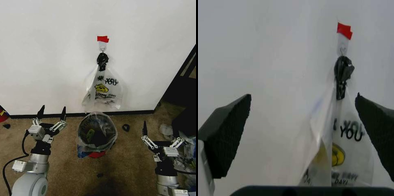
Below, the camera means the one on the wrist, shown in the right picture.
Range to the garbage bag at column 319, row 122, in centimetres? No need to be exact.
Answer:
40 centimetres
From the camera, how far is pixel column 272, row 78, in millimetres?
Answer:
408 millimetres
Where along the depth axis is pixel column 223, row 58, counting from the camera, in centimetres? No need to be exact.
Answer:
37 centimetres
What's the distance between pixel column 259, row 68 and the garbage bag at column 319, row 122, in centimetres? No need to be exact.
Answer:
22 centimetres
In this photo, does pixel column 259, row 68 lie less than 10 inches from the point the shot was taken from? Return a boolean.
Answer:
False
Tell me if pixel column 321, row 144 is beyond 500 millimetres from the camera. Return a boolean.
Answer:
False
